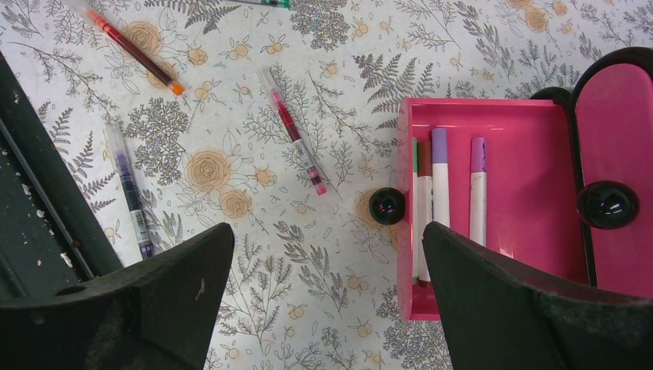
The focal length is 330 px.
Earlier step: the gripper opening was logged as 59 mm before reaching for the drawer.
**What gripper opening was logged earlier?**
The logged gripper opening was 59 mm.

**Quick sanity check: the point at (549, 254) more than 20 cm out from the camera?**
yes

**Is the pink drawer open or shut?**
Open

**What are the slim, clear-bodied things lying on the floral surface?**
Pens

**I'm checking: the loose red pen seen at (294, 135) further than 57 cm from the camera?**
no

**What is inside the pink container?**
Several markers

